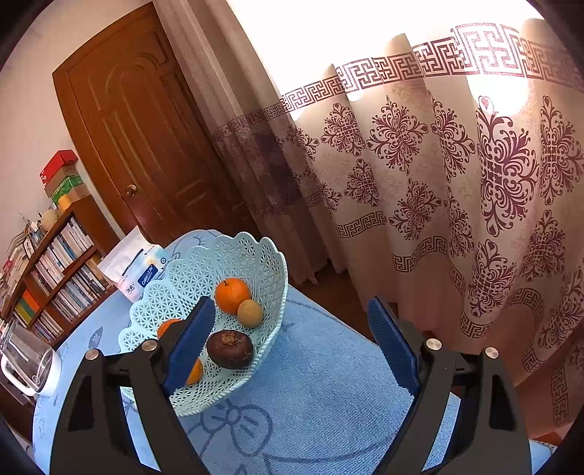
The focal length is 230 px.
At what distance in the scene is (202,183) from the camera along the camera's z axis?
1224 millimetres

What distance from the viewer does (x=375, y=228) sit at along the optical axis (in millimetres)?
654

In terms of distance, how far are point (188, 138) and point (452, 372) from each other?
137.7cm

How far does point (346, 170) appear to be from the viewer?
57.1cm

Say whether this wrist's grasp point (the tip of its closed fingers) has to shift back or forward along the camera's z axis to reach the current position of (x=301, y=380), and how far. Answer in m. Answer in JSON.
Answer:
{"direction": "forward", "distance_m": 0.020}

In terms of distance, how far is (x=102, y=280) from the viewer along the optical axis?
39.01 inches

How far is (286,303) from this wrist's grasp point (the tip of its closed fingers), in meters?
0.102

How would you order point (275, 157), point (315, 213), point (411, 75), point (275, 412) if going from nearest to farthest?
point (275, 412) < point (411, 75) < point (275, 157) < point (315, 213)

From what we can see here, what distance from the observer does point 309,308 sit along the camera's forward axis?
21.3 cm

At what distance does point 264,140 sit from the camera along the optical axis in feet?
2.726

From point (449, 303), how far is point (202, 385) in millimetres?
532

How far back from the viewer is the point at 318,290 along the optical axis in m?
1.098

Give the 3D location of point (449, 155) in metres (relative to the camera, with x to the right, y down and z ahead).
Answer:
(0.240, -0.127, 0.257)

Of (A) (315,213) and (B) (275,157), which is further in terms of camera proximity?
(A) (315,213)

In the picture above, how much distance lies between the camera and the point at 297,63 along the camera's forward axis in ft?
1.432

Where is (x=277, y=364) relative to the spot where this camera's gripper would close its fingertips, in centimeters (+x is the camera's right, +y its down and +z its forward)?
(-1.1, 7.0, 4.1)

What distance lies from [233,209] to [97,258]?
0.906 metres

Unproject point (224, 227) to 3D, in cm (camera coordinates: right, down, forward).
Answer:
(-40.4, -7.4, 135.5)

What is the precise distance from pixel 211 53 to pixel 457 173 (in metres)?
0.916

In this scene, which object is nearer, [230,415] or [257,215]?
[230,415]

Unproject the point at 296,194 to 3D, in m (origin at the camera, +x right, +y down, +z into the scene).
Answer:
(0.031, -0.196, 0.965)

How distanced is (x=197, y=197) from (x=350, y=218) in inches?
37.83

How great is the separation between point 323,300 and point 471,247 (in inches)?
31.89

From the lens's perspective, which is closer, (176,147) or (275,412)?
(275,412)

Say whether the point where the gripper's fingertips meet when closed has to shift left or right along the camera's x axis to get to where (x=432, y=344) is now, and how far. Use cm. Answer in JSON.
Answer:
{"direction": "right", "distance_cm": 5.4}

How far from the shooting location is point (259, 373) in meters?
0.168

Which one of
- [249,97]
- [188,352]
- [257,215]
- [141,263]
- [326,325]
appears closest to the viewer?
[188,352]
